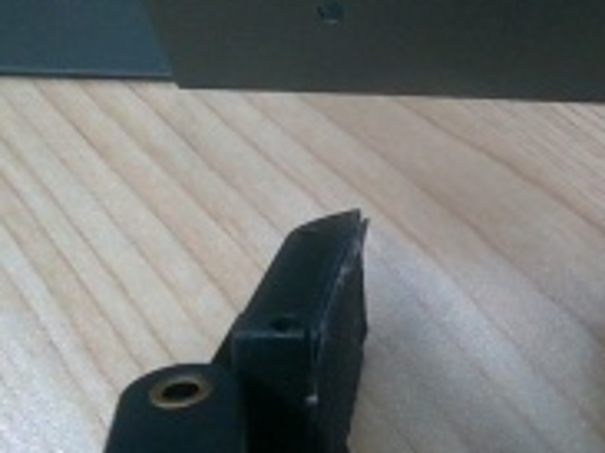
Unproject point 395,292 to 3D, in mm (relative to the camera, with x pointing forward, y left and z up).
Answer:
(115, -15, -11)

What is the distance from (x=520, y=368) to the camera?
0.342ft

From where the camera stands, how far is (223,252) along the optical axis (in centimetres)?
12.4

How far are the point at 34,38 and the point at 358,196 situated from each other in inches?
3.05

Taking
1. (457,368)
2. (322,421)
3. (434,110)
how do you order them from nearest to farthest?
1. (322,421)
2. (457,368)
3. (434,110)

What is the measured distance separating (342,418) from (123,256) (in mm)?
59

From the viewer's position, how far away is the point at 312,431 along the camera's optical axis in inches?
2.85

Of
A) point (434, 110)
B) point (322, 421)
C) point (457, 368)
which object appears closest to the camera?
point (322, 421)

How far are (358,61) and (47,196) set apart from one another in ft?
0.197

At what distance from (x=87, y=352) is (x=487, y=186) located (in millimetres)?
70

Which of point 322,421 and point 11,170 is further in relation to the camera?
point 11,170

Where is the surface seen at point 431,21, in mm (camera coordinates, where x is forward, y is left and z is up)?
(119, -22, 34)

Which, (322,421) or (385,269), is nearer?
(322,421)

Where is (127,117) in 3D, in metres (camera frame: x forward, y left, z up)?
(0.144, 0.032, 0.020)

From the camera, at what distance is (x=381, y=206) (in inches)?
4.87

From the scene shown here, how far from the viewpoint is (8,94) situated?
0.151 metres

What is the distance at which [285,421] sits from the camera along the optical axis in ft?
0.239

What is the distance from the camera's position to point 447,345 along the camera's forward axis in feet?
0.355

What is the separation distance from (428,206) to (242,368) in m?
0.059

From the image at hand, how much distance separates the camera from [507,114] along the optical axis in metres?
0.130

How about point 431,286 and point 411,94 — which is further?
point 411,94

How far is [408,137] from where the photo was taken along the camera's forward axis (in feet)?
0.428

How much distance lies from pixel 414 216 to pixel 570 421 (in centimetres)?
4.2
